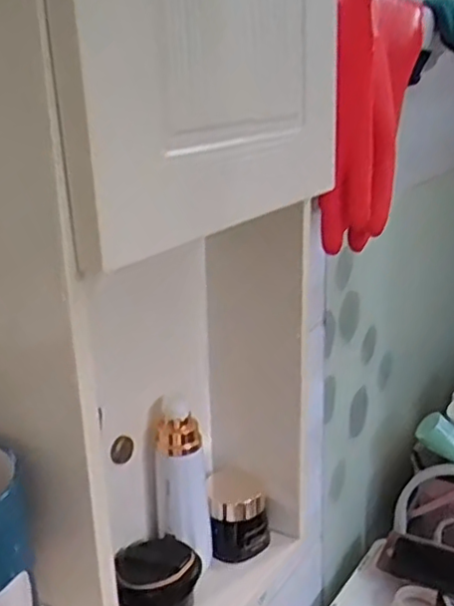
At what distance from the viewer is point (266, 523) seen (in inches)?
21.52

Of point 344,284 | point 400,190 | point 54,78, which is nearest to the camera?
point 54,78

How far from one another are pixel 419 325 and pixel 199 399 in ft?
3.425

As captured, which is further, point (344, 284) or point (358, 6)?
point (344, 284)

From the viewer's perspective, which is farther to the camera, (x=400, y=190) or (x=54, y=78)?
(x=400, y=190)

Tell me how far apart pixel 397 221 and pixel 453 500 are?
0.626 m

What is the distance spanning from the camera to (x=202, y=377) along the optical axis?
0.561 meters

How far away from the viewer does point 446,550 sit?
0.912m

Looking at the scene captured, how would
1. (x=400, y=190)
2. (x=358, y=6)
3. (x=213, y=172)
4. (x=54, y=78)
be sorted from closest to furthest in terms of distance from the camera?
1. (x=54, y=78)
2. (x=213, y=172)
3. (x=358, y=6)
4. (x=400, y=190)

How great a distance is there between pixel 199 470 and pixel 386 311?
107.7cm

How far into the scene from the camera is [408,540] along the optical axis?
0.933 metres

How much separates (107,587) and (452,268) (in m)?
1.142

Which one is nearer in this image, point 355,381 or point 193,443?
point 193,443

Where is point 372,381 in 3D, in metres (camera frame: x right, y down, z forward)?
(0.200, 0.107, 0.914)

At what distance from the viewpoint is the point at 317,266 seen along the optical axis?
73.9cm

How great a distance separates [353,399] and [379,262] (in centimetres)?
61.0

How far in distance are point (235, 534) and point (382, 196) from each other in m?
0.307

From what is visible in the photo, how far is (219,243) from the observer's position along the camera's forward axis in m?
0.518

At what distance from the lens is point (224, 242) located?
0.515 metres

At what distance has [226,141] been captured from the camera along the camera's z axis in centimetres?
46.4

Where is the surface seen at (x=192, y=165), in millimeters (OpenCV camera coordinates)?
(-24, -96, 484)

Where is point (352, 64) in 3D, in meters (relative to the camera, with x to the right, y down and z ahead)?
(0.100, -0.189, 0.543)

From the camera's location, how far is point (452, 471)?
932 millimetres
